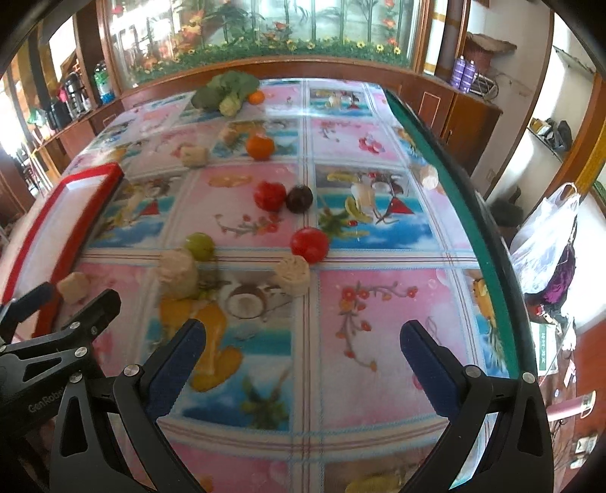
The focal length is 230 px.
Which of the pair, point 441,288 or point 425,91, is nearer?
point 441,288

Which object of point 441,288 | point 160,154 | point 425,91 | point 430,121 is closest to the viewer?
point 441,288

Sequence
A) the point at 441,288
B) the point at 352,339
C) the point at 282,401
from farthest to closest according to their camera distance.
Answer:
the point at 441,288
the point at 352,339
the point at 282,401

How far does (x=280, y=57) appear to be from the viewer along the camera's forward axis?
2.840 feet

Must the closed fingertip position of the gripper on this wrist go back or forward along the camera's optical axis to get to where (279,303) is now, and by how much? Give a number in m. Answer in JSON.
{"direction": "forward", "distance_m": 0.045}

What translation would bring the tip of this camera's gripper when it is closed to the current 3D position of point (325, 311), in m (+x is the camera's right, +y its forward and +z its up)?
(0.018, 0.042, -0.007)

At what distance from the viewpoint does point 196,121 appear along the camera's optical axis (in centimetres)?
36.4

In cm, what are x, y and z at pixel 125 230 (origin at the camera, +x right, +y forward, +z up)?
(-20.4, 21.5, 2.7)

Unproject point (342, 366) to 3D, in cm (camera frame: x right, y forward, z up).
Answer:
(2.9, 14.6, -7.8)

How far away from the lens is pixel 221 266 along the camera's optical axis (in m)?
0.19

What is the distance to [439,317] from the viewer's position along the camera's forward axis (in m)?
0.16

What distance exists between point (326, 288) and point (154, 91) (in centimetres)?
146.6

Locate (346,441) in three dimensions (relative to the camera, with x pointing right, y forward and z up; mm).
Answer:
(30, 112, -122)

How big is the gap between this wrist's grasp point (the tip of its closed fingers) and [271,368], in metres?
0.05

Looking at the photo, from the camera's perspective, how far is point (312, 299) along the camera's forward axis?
0.580 feet

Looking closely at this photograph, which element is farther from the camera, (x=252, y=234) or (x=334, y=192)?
(x=334, y=192)

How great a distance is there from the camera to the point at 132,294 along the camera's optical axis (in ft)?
0.57

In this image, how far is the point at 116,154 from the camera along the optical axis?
0.33 m

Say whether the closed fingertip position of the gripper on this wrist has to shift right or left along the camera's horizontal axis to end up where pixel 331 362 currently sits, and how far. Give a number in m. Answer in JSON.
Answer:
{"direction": "right", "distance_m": 0.020}

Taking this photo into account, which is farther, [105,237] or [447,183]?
[447,183]

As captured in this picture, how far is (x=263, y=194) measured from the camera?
0.692ft

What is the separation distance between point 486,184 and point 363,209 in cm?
150.2

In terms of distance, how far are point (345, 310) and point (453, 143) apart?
1.46 metres

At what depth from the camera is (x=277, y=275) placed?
16.4cm

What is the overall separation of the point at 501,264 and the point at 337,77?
1.20 m

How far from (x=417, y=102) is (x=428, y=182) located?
3.939 ft

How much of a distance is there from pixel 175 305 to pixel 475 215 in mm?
338
